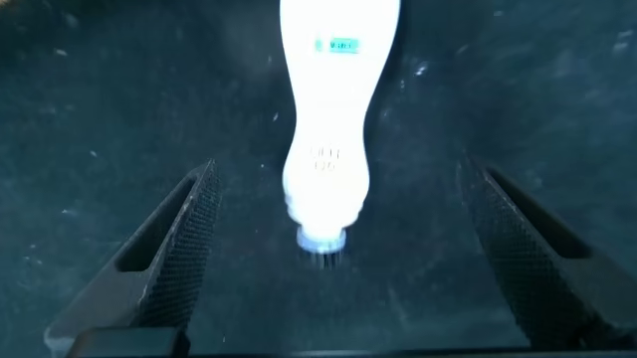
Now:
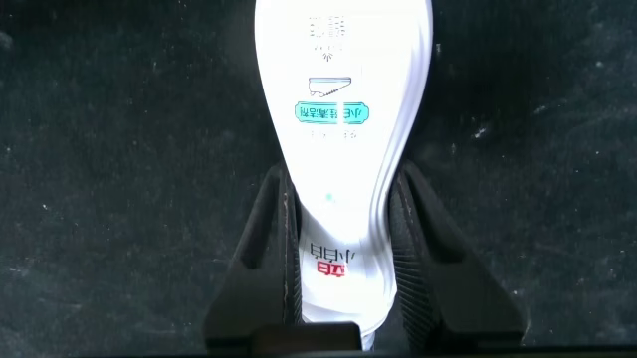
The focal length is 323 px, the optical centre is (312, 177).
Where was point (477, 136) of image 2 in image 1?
[418, 73]
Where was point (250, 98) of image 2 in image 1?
[250, 54]
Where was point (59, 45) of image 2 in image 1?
[109, 21]
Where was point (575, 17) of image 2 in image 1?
out of view
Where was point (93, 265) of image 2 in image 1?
[129, 202]
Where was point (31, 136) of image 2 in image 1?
[85, 94]
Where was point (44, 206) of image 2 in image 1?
[92, 152]
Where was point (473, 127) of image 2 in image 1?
[416, 67]
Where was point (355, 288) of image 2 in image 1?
[336, 187]
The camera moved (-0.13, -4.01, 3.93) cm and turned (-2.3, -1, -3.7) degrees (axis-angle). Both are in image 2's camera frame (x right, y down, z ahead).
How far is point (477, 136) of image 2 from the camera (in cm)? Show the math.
Match in image 1: (418, 73)
Lens distortion: small
With the camera's turn undone = (418, 73) rotated by (2.3, 1, 3.7) degrees = (433, 65)
Shift in y = 65 - 136 = -71 px
Pixels from centre = 65 - 177 = -112 px
Depth = (focal length * move down - pixels from centre * move ahead) / shift = (323 * (-4.01) - (-112) * 3.93) / (-71) = (-1295.23 - (-440.16)) / (-71) = -855.07 / (-71) = 12.0 cm
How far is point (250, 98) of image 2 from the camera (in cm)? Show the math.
Match in image 1: (250, 54)
Lens distortion: small
With the camera's turn undone = (250, 54) rotated by (2.3, 1, 3.7) degrees = (263, 36)
Shift in y = 36 - 98 = -62 px
Pixels from centre = 36 - 177 = -141 px
Depth = (focal length * move down - pixels from centre * move ahead) / shift = (323 * (-4.01) - (-141) * 3.93) / (-62) = (-1295.23 - (-554.13)) / (-62) = -741.1 / (-62) = 12.0 cm
